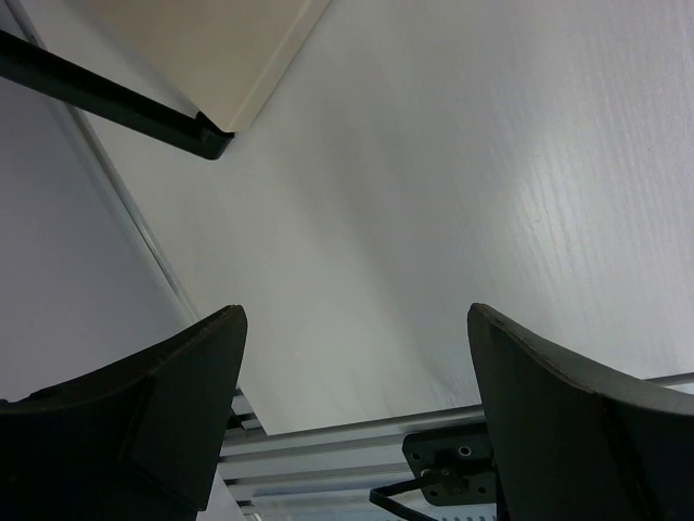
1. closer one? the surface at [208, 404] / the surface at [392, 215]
The surface at [208, 404].
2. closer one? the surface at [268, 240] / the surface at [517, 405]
The surface at [517, 405].
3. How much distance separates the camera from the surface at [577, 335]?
0.271 m.
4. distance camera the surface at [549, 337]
0.277 m.
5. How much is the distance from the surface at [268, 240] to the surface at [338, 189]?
0.069 m.
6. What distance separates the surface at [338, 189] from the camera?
0.278 m.
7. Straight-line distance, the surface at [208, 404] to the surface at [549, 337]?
0.235 m.
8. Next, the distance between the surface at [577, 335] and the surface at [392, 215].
0.143 m.
